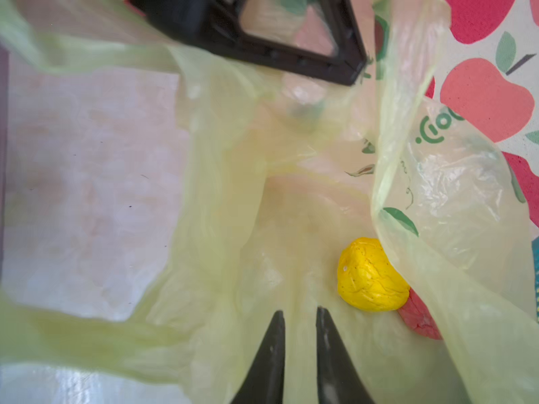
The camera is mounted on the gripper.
Query: How far does the hand need to go straight ahead to be even with the yellow fruit in cm?
Result: Roughly 9.8 centimeters.
Query: Check: the yellow fruit lies to the left of the end effector?
Result: No.
